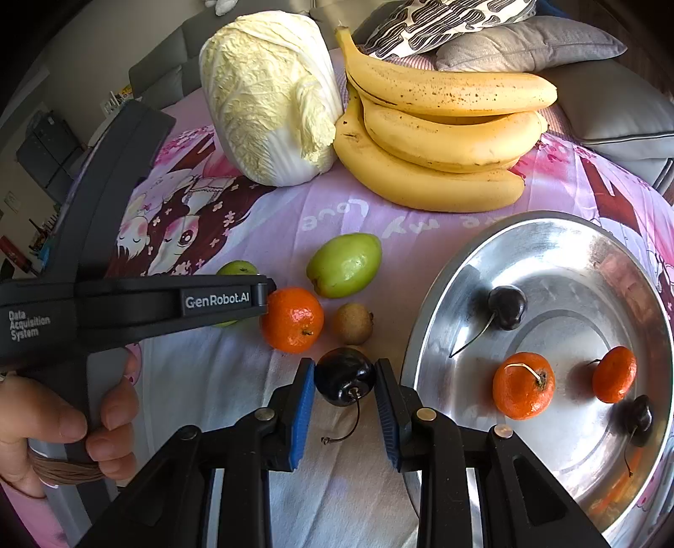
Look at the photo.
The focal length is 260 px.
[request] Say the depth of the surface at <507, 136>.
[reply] The surface at <507, 136> sits 134 millimeters from the camera.
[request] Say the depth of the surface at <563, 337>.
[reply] The surface at <563, 337> sits 125 millimeters from the camera.
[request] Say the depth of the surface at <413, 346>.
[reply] The surface at <413, 346> sits 118 millimeters from the camera.
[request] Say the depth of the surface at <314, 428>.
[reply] The surface at <314, 428> sits 138 millimeters from the camera.
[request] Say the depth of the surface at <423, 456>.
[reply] The surface at <423, 456> sits 64 millimeters from the camera.
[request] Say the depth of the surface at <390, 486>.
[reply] The surface at <390, 486> sits 114 millimeters from the camera.
